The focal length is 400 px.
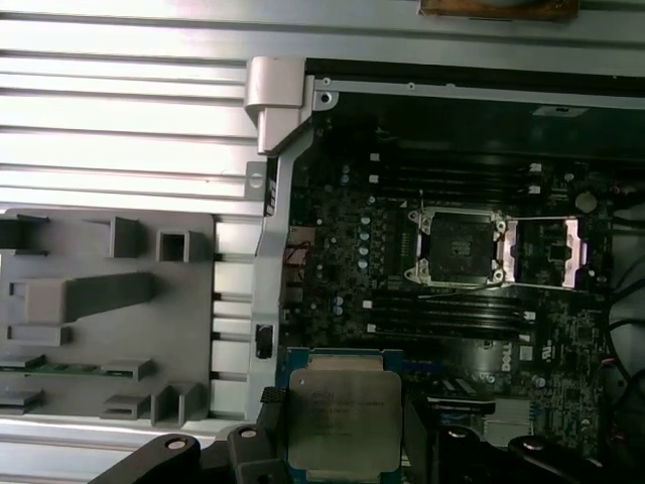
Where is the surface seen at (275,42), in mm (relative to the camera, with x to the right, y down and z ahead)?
(-46, -209, 409)

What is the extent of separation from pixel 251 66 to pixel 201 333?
263 millimetres

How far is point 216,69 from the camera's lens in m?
0.41

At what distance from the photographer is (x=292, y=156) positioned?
248 mm

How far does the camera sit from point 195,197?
408 mm

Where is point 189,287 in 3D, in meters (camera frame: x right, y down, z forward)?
(-0.130, 0.042, 0.399)

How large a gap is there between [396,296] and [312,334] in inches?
3.40

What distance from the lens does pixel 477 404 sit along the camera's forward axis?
1.011ft

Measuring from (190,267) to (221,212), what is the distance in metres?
0.06

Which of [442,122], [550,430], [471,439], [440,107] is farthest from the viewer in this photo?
[550,430]

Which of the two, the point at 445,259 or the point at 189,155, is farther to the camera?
the point at 189,155

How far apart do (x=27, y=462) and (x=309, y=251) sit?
0.36 metres

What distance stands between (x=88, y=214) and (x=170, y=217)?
0.279ft

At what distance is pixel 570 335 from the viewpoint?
0.37m

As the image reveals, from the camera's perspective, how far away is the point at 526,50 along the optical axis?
15.89 inches

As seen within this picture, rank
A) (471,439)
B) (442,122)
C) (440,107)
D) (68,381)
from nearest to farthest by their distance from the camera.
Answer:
1. (471,439)
2. (440,107)
3. (442,122)
4. (68,381)

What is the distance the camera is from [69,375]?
39.7cm

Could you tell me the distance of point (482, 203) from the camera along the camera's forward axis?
1.230 ft

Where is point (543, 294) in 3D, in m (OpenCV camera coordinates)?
(0.210, 0.046, 0.374)

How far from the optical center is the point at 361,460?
149mm

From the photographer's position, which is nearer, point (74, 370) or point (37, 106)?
point (74, 370)

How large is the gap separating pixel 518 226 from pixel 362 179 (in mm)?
152

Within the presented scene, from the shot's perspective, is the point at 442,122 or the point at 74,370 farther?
the point at 74,370
